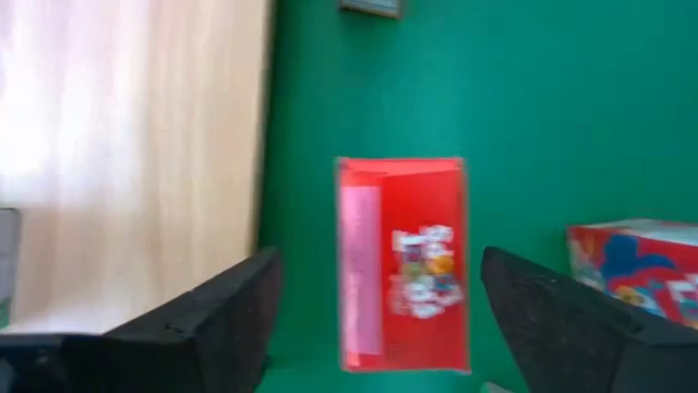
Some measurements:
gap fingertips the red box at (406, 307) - 16 millimeters
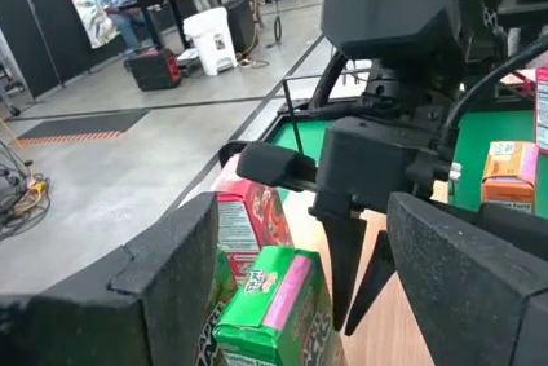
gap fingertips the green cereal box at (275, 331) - 145 millimeters
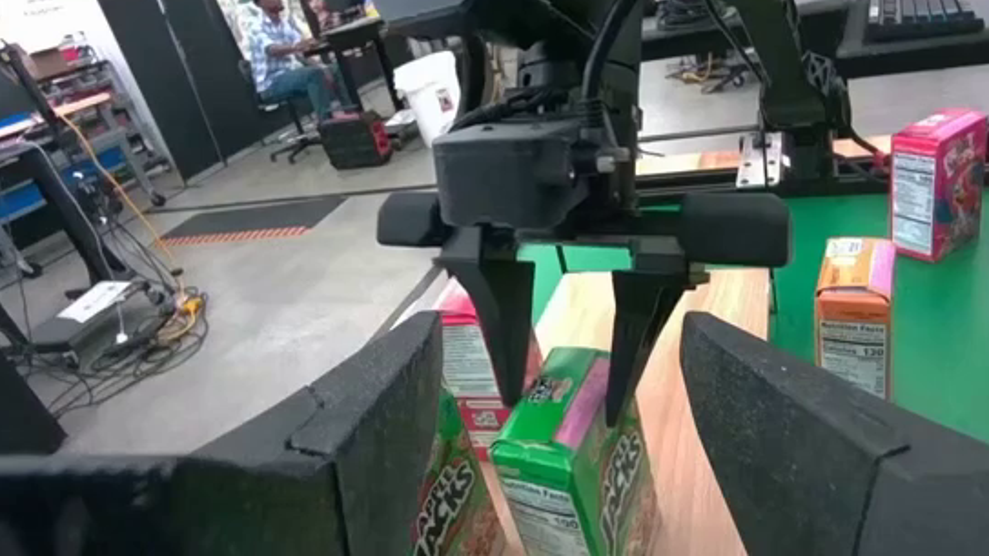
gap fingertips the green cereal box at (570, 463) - 149 millimeters
